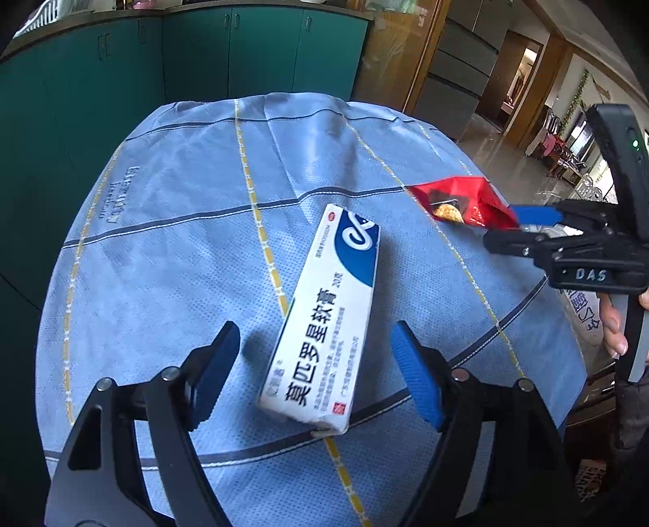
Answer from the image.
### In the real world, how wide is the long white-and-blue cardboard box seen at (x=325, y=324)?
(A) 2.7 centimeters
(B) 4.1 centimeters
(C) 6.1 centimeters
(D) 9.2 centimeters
(B) 4.1 centimeters

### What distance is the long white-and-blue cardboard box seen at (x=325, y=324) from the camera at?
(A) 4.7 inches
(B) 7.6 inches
(A) 4.7 inches

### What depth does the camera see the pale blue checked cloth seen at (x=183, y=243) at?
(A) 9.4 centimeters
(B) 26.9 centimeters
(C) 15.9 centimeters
(C) 15.9 centimeters

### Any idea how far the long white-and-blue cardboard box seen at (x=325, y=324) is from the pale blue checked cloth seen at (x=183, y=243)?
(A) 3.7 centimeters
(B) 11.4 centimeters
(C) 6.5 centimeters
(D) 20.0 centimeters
(B) 11.4 centimeters

